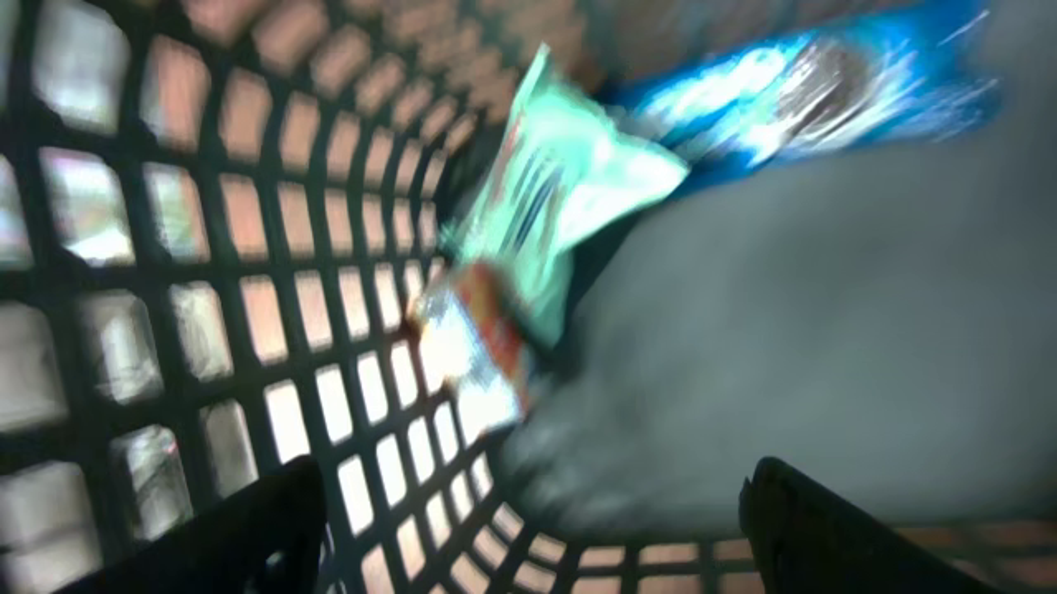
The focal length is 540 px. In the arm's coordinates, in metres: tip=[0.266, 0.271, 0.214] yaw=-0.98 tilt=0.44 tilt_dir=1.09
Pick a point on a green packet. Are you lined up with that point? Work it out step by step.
Green packet: pixel (578, 174)
Spot straight below the gripper: (611, 337)
Offset right in the picture ~ -0.010 m
Offset up in the picture ~ 0.075 m
Picture right, in the arm's axes = (cos(yaw), sin(yaw)) = (cos(-0.98), sin(-0.98)) = (0.557, -0.830)
Picture up, in the arm's axes = (-sin(yaw), cos(yaw)) = (0.830, 0.557)
Move = offset right * picture right + offset up * picture up = -0.010 * (0.557, -0.830) + 0.075 * (0.830, 0.557) = (0.057, 0.050) m
Goal = tip + move = (0.266, 0.271) + (0.057, 0.050) = (0.323, 0.321) m
Length of the move = sqrt(0.057**2 + 0.050**2) = 0.076 m
Lined up (within 0.02 m)? 0.076 >= 0.02, so no
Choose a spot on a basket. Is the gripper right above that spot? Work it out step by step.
Basket: pixel (270, 117)
Spot straight below the gripper: (611, 337)
Offset right in the picture ~ -0.102 m
Offset up in the picture ~ 0.087 m
Picture right, in the arm's axes = (cos(yaw), sin(yaw)) = (cos(-0.98), sin(-0.98)) = (0.557, -0.830)
Picture up, in the arm's axes = (-sin(yaw), cos(yaw)) = (0.830, 0.557)
Move = offset right * picture right + offset up * picture up = -0.102 * (0.557, -0.830) + 0.087 * (0.830, 0.557) = (0.015, 0.133) m
Goal = tip + move = (0.266, 0.271) + (0.015, 0.133) = (0.281, 0.404) m
Length of the move = sqrt(0.015**2 + 0.133**2) = 0.134 m
Lined up (within 0.02 m)? 0.134 >= 0.02, so no
